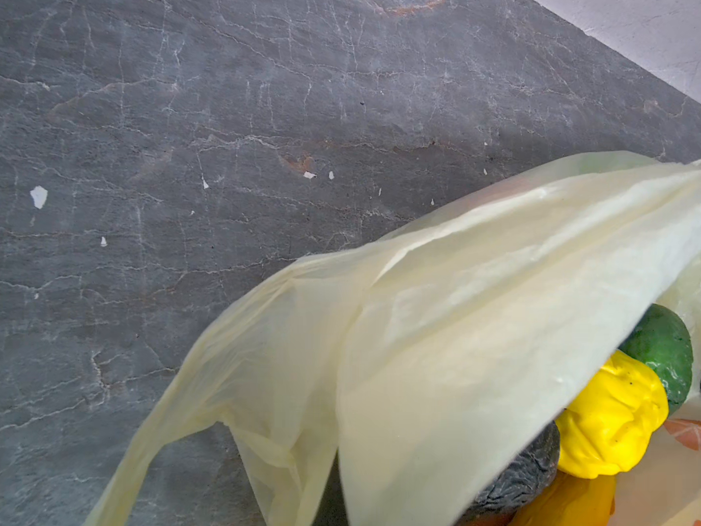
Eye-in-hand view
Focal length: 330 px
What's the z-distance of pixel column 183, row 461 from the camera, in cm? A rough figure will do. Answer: 15 cm.
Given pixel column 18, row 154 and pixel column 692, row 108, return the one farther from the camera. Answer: Pixel column 692, row 108.
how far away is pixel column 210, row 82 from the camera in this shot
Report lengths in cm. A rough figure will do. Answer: 20 cm.
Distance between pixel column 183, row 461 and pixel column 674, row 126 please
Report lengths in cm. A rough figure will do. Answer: 54 cm.
